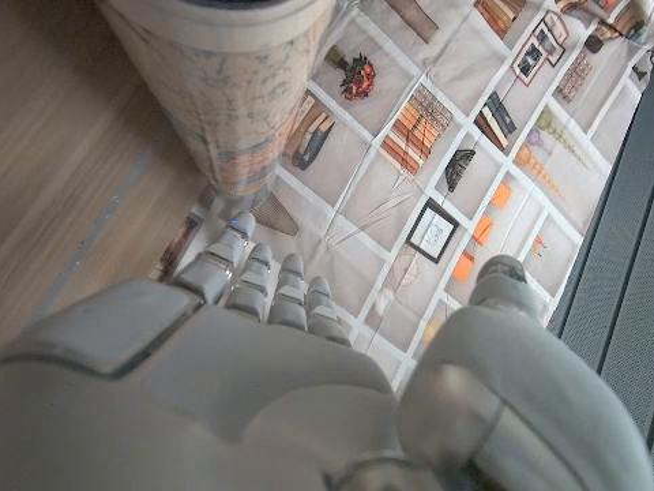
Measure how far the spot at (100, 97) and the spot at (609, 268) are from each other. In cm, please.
Around 179.2 centimetres.
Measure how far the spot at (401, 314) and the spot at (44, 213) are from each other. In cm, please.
Around 60.4 centimetres.
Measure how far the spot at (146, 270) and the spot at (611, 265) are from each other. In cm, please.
Around 175.0 centimetres.
